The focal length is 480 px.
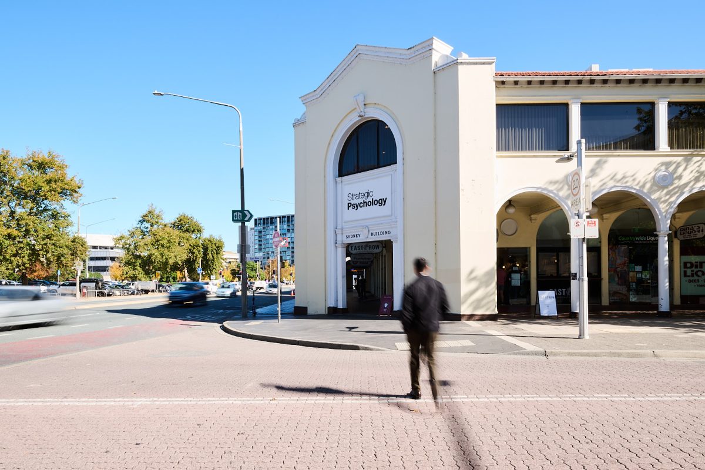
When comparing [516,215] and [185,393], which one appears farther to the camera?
[516,215]

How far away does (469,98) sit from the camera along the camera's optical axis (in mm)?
16031

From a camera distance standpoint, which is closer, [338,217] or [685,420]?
[685,420]

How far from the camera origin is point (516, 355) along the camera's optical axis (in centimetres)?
983

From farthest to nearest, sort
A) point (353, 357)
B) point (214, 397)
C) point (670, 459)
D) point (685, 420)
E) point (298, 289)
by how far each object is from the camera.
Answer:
point (298, 289), point (353, 357), point (214, 397), point (685, 420), point (670, 459)

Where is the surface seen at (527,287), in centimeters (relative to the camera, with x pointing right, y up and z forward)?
(757, -227, 2086)

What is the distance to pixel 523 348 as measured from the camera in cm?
1016

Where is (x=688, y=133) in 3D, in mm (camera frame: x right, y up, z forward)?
(11760, 3543, 16906)

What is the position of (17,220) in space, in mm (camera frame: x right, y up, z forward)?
(-24370, 1091, 35219)

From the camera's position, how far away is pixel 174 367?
9.01 meters

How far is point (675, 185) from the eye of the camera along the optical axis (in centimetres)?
1664

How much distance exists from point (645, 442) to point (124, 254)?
202 feet

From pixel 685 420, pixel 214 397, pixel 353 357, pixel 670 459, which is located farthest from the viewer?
pixel 353 357

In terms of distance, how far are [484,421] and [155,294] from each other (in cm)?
5708

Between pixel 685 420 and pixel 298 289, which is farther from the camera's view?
pixel 298 289

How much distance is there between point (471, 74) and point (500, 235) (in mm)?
7604

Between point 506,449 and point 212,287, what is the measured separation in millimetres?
49842

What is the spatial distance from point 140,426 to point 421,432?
3060mm

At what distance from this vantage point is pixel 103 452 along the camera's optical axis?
178 inches

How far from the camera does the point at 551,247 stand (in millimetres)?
20844

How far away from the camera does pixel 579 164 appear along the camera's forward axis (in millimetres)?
11883

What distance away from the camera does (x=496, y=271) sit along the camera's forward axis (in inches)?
696

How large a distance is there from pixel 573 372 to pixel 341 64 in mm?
15229
